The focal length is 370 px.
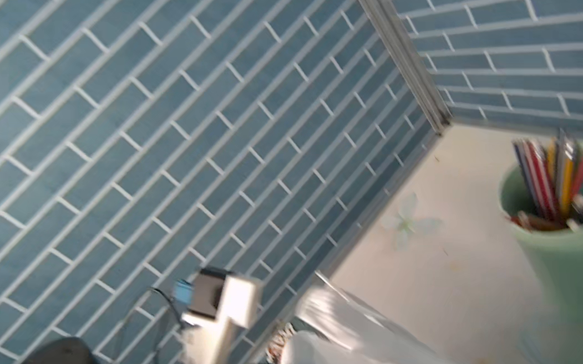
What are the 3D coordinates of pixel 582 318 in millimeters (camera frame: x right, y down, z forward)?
(313, 136, 415)

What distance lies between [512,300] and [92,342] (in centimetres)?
62.5

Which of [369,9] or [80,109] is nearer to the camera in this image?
[80,109]

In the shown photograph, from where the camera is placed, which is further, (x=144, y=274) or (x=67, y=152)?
(x=144, y=274)

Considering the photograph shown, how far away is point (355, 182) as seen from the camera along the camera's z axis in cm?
77.8

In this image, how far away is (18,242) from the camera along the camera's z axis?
52.7 centimetres

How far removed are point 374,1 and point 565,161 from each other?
0.429m

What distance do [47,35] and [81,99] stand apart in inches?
3.38

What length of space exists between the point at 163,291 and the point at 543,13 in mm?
686

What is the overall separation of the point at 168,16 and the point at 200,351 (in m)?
0.458

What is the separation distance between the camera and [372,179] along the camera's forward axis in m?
0.796

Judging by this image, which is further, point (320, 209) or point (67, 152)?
point (320, 209)

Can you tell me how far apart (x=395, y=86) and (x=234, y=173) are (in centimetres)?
37.1

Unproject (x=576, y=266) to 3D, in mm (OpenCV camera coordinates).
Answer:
(261, 71, 352)

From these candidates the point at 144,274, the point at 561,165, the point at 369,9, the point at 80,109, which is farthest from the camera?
the point at 369,9

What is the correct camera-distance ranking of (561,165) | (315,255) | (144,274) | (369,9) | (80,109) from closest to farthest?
(561,165) → (80,109) → (144,274) → (369,9) → (315,255)

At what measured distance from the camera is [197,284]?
10.70 inches

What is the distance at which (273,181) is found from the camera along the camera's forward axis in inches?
27.21

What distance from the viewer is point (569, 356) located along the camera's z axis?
0.407 meters

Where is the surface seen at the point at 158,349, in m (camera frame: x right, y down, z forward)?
(-0.235, 0.277, 0.662)

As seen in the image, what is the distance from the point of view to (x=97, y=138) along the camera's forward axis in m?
0.541

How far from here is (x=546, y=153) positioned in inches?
15.55

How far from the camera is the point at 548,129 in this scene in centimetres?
61.4
